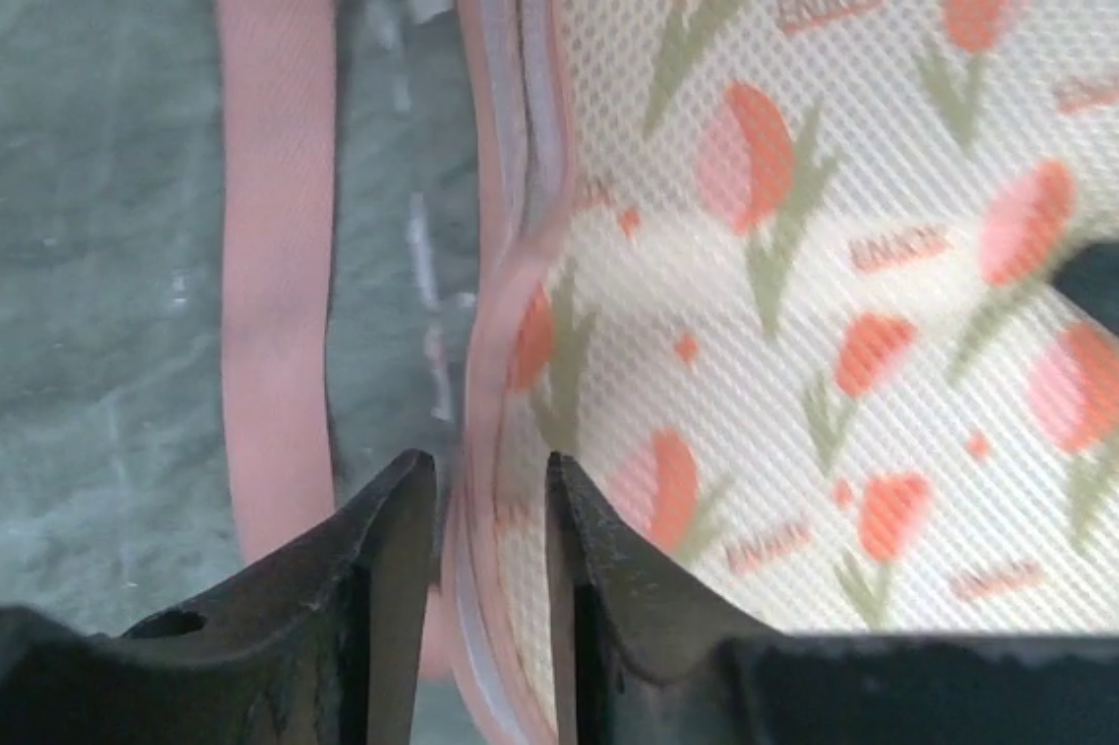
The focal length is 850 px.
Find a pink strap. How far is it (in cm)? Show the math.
Pixel: (266, 111)
Edges: (225, 225), (333, 222)
Apparent size = sqrt((333 - 225)**2 + (225 - 222)**2) = 108 px
Physical size ~ 2.1 cm
Distance from the camera = focal length * physical size / apparent size = 850 * 2.1 / 108 = 16.5 cm
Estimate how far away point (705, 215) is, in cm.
17.4
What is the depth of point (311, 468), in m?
0.181
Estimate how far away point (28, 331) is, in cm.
15.6
